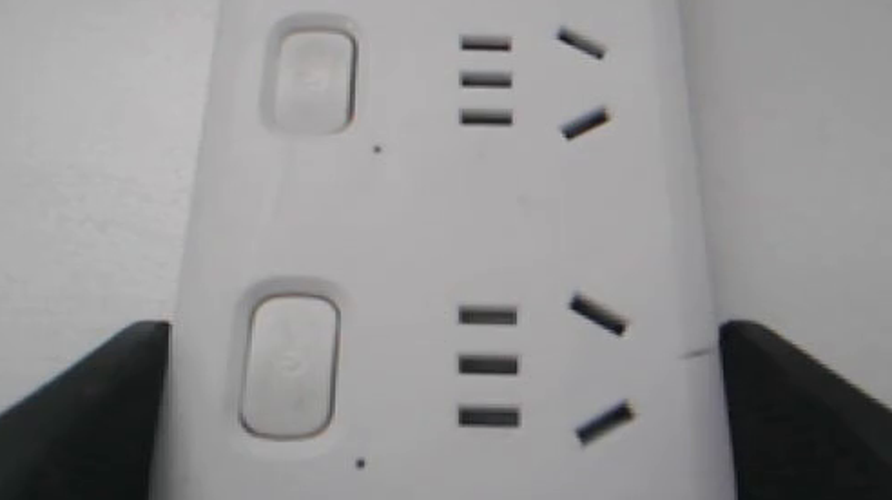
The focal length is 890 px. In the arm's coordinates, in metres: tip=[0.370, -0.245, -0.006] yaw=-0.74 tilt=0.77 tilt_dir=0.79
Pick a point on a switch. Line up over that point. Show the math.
Switch: at (292, 346)
Going straight down, the gripper lands at: (453, 421)
Error right in the picture ≈ -0.021 m
Error up in the picture ≈ 0.008 m
Picture right, in the arm's axes = (cos(yaw), sin(yaw)) = (cos(-0.74), sin(-0.74)) = (0.738, -0.674)
Picture up, in the arm's axes = (-sin(yaw), cos(yaw)) = (0.674, 0.738)
Move = error right × picture right + error up × picture up = -0.021 × (0.738, -0.674) + 0.008 × (0.674, 0.738) = (-0.010, 0.020) m
Goal = tip + move = (0.370, -0.245) + (-0.010, 0.020) = (0.360, -0.225) m
Length of the move = √((-0.010)² + 0.020²) = 0.022 m
Lined up already (within 0.02 m)? 0.022 ≥ 0.02, so no
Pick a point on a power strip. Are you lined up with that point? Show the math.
Power strip: at (441, 442)
Going straight down, the gripper lands at: (453, 421)
Error right in the picture ≈ -0.002 m
Error up in the picture ≈ -0.003 m
Picture right, in the arm's axes = (cos(yaw), sin(yaw)) = (cos(-0.74), sin(-0.74)) = (0.738, -0.674)
Picture up, in the arm's axes = (-sin(yaw), cos(yaw)) = (0.674, 0.738)
Move = error right × picture right + error up × picture up = -0.002 × (0.738, -0.674) + (-0.003) × (0.674, 0.738) = (-0.003, -0.001) m
Goal = tip + move = (0.370, -0.245) + (-0.003, -0.001) = (0.367, -0.246) m
Length of the move = √((-0.003)² + (-0.001)²) = 0.003 m
Lined up (within 0.02 m)? 0.003 < 0.02, so yes
